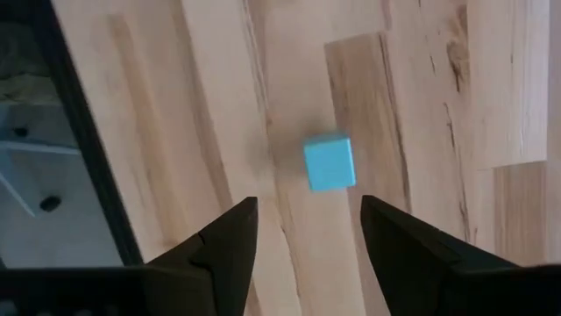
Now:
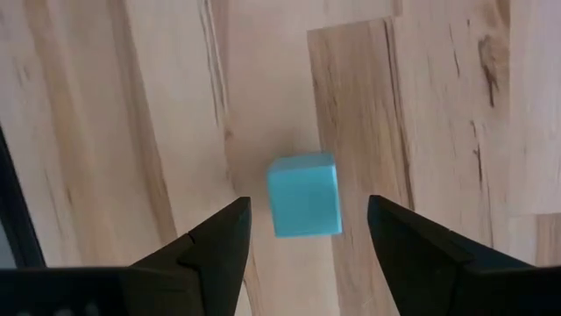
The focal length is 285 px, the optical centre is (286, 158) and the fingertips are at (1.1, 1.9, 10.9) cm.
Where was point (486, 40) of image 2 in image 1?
[452, 45]
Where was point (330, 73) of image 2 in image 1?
[341, 75]
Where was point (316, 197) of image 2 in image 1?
[336, 162]
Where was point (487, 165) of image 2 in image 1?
[457, 133]
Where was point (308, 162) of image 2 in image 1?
[330, 138]
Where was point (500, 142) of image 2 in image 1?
[465, 117]
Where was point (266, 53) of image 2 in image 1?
[295, 61]
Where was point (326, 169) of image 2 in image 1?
[342, 142]
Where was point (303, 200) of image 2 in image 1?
[328, 164]
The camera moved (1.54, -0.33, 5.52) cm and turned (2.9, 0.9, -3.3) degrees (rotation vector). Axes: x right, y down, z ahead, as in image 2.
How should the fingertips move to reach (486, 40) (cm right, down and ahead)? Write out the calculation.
Match in image 1: (452, 45)
Lens distortion: small
Without the rotation = (452, 45) rotated by (-2.9, -0.9, 3.3) degrees = (449, 72)
Shift in x = 449 - 486 = -37 px
Pixels from centre = 449 - 286 = 163 px
Depth = (focal length * move right - pixels from centre * move ahead) / shift = (285 * 1.54 - 163 * 5.52) / (-37) = (438.9 - 899.76) / (-37) = -460.86 / (-37) = 12.5 cm
Right of the camera = (x - centre x) * depth / focal length = (486 - 286) * 12.5 / 285 = 8.8 cm
Down from the camera = (y - centre y) * depth / focal length = (40 - 158) * 12.5 / 285 = -5.2 cm
From the fingertips = (right, down, depth) - fingertips = (8.8, -5.2, 12.5) - (1.1, 1.9, 10.9) = (7.7, -7.1, 1.6) cm
If I closed now, would that point be between the fingertips? no
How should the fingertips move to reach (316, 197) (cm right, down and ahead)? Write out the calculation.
Match in image 1: (336, 162)
Lens distortion: small
Without the rotation = (336, 162) rotated by (-2.9, -0.9, 3.3) degrees = (331, 179)
Shift in y = 179 - 197 = -18 px
Pixels from centre = 179 - 158 = 21 px
Depth = (focal length * move down - pixels from centre * move ahead) / shift = (285 * (-0.33) - 21 * 5.52) / (-18) = (-94.05 - 115.92) / (-18) = -209.97 / (-18) = 11.7 cm
Right of the camera = (x - centre x) * depth / focal length = (316 - 286) * 11.7 / 285 = 1.2 cm
Down from the camera = (y - centre y) * depth / focal length = (197 - 158) * 11.7 / 285 = 1.6 cm
From the fingertips = (right, down, depth) - fingertips = (1.2, 1.6, 11.7) - (1.1, 1.9, 10.9) = (0.1, -0.3, 0.8) cm
If I closed now, would that point be between the fingertips? maybe
